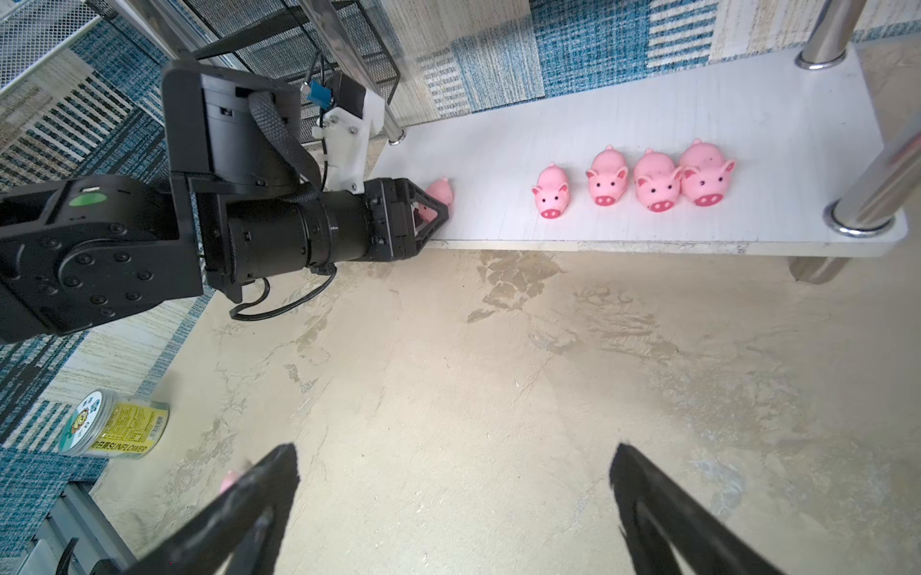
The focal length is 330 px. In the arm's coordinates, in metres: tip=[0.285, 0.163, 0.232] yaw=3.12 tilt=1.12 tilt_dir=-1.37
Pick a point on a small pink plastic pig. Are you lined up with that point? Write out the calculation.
Small pink plastic pig: at (705, 166)
Spot straight below the gripper: (564, 501)
Gap right in the picture ~ 0.155 m
Gap up in the picture ~ 0.194 m
Picture right, in the arm's axes = (cos(yaw), sin(yaw)) = (cos(3.12), sin(3.12)) = (-1.000, 0.022)
Picture up, in the arm's axes = (-sin(yaw), cos(yaw)) = (-0.022, -1.000)
Move = gap right * picture right + gap up * picture up = 0.155 * (-1.000, 0.022) + 0.194 * (-0.022, -1.000) = (-0.159, -0.191) m
New position = tip + move = (0.285, 0.163) + (-0.159, -0.191) = (0.126, -0.028) m
Distance to move = sqrt((-0.159)**2 + (-0.191)**2) = 0.249 m
Lined up (within 0.02 m)? 0.249 >= 0.02, so no
